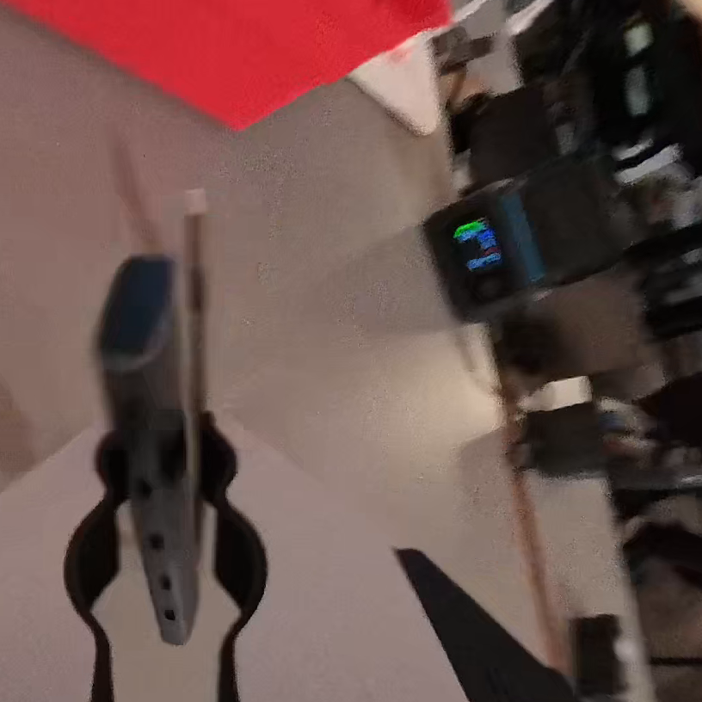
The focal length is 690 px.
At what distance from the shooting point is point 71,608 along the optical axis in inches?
2.96

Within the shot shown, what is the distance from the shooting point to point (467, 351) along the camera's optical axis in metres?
0.50

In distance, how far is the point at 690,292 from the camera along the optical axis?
277.6 cm

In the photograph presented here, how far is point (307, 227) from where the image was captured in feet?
1.26

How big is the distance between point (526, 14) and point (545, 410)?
24.64 inches

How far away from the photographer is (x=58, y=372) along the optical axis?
223mm

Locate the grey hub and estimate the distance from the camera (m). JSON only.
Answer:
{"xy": [152, 510], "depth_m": 0.117}

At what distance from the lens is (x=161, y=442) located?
106mm

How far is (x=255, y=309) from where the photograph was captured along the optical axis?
326mm

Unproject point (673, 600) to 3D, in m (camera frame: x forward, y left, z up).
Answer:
(3.157, -1.264, -1.063)

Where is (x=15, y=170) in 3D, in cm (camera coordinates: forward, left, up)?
(23.6, 11.9, 6.3)

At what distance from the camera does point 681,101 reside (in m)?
1.87
